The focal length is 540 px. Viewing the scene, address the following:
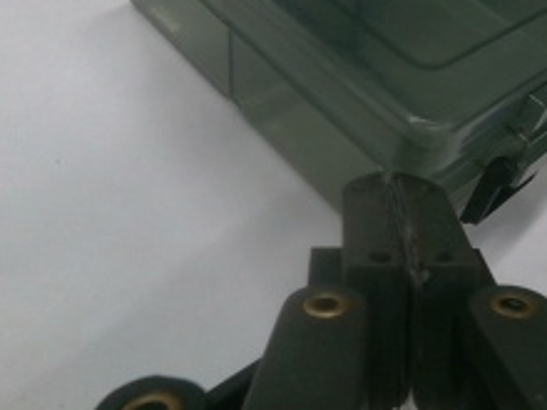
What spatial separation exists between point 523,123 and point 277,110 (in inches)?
2.33

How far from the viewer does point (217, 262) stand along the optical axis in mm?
129

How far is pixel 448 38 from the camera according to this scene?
0.371 ft

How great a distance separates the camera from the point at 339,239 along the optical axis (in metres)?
0.13

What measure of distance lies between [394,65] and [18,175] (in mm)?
96

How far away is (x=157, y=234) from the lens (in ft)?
0.43

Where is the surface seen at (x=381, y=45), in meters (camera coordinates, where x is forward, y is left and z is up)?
(0.109, -0.023, 0.033)

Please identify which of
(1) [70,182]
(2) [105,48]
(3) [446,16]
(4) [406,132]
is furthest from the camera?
(2) [105,48]

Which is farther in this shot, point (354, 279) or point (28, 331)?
point (28, 331)

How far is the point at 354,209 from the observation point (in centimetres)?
8.8

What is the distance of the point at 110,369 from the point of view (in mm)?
114

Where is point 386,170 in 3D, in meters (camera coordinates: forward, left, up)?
(0.094, -0.020, 0.006)

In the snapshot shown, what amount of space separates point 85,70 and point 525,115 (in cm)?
12.3

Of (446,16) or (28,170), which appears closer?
(446,16)

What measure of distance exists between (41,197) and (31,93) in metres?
0.04

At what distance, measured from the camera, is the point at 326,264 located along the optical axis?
0.278 ft

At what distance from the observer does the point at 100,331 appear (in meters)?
0.12

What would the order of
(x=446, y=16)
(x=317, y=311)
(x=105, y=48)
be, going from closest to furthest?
1. (x=317, y=311)
2. (x=446, y=16)
3. (x=105, y=48)

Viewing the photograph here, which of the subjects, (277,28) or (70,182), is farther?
(70,182)

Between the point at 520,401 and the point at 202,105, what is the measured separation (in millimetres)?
125

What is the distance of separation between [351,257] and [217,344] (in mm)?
52

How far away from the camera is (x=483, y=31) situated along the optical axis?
11.5cm

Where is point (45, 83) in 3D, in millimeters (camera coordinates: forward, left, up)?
(161, 64, 35)
